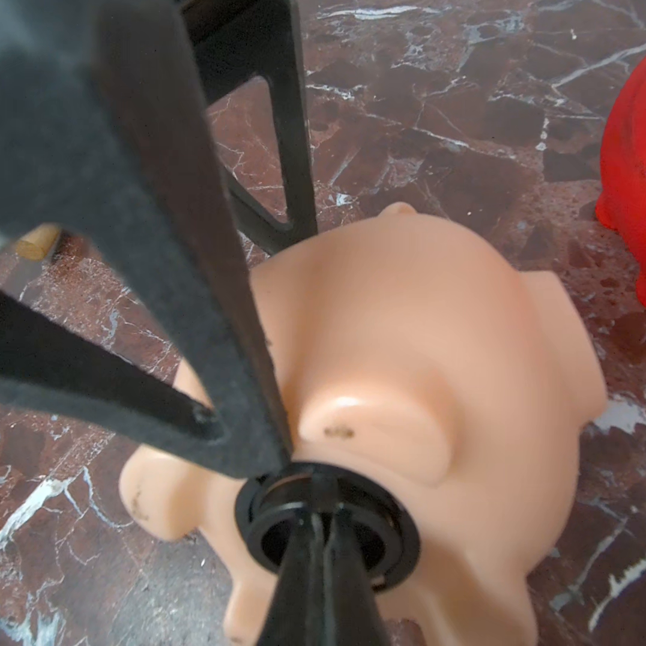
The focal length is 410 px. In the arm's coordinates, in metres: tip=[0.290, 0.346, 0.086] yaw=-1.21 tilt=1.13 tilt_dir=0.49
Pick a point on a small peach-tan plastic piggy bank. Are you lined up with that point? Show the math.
Small peach-tan plastic piggy bank: pixel (434, 354)
Spot straight below the gripper: (321, 519)
Offset right in the picture ≈ 0.031 m
Offset up in the picture ≈ 0.025 m
Picture right, in the arm's axes = (cos(yaw), sin(yaw)) = (cos(-1.21), sin(-1.21)) = (0.353, -0.936)
Picture up, in the arm's axes = (-sin(yaw), cos(yaw)) = (0.936, 0.353)
Move = offset right · picture right + offset up · picture up = 0.031 · (0.353, -0.936) + 0.025 · (0.936, 0.353) = (0.034, -0.020) m
Target = tip + move = (0.290, 0.346) + (0.034, -0.020) = (0.324, 0.326) m
Length of the move = √(0.034² + (-0.020)²) = 0.039 m
Lined up (within 0.02 m)? 0.039 ≥ 0.02, so no
